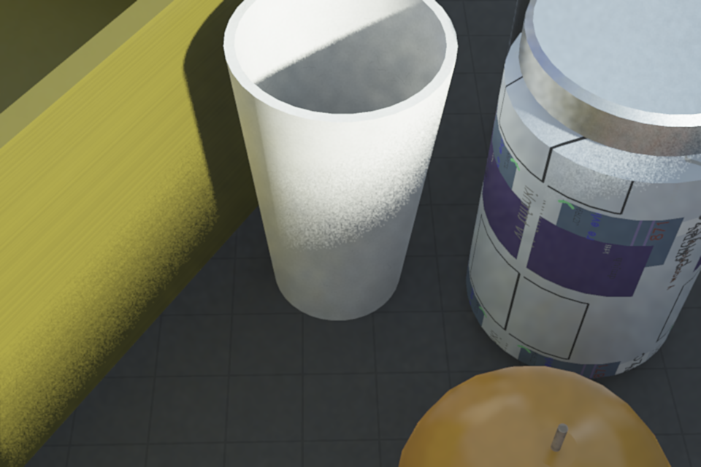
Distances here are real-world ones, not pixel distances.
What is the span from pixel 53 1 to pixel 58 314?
215mm

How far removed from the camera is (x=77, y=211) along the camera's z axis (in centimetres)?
28.6

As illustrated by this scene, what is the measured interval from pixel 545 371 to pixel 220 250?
0.149m

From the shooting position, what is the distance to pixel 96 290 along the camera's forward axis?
1.029 ft

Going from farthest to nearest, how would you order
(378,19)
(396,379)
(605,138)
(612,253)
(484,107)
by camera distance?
(484,107), (396,379), (378,19), (612,253), (605,138)

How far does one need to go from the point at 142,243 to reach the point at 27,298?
0.051 metres

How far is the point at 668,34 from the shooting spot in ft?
0.878

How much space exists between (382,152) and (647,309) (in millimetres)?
99

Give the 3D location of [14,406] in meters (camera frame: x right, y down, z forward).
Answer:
(-0.102, 0.052, 0.301)

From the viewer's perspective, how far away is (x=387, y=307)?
0.363 metres

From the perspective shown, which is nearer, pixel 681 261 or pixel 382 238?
pixel 681 261

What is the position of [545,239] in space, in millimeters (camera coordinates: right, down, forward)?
(57, 2, 293)

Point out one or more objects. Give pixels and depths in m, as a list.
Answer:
- cup (339, 163): 0.282 m

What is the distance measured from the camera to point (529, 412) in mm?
258

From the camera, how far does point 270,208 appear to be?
31.8cm

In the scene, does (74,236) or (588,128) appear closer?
(588,128)

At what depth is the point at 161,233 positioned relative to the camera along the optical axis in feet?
1.095

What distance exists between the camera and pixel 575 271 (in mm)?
296
